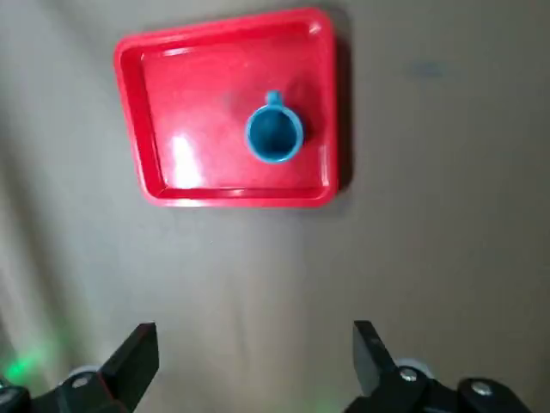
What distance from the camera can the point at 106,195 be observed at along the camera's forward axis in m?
0.629

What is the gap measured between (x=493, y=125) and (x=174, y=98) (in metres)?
0.460

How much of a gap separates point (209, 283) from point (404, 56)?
495 mm

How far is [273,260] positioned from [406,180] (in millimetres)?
254

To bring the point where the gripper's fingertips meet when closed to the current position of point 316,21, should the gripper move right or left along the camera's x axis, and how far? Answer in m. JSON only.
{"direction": "right", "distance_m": 0.059}

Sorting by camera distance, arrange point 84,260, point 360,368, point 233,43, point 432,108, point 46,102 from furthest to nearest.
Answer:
point 84,260 > point 46,102 > point 233,43 > point 432,108 > point 360,368

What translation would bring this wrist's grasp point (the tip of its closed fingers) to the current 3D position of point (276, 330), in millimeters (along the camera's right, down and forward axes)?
(9, 178, 474)

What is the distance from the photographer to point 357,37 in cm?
43.7

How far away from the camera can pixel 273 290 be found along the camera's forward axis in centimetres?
60.1

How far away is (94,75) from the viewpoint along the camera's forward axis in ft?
1.814

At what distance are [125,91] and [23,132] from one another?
0.914 feet

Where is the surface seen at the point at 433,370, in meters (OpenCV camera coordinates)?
(0.272, 0.281, 0.571)

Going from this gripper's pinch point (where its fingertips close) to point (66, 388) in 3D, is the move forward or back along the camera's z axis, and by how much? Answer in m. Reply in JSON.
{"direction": "back", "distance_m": 0.063}

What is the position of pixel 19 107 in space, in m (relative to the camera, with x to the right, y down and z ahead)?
(-0.477, -0.186, 0.614)

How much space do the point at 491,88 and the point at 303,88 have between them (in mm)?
241

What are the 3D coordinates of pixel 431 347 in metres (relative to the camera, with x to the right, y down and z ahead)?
(0.263, 0.235, 0.557)

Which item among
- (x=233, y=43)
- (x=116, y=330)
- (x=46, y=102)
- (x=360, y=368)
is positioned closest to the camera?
(x=360, y=368)

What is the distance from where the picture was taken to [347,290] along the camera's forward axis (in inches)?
22.17

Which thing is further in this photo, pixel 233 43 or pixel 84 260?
pixel 84 260

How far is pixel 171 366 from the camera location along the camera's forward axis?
0.739 meters

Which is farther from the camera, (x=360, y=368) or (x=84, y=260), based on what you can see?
(x=84, y=260)

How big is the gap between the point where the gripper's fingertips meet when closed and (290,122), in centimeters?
37.9

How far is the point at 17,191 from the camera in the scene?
0.684 m

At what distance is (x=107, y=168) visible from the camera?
60.7 cm

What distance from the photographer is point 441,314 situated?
1.750ft

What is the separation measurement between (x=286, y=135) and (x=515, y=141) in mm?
303

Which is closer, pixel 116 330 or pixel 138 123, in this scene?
pixel 138 123
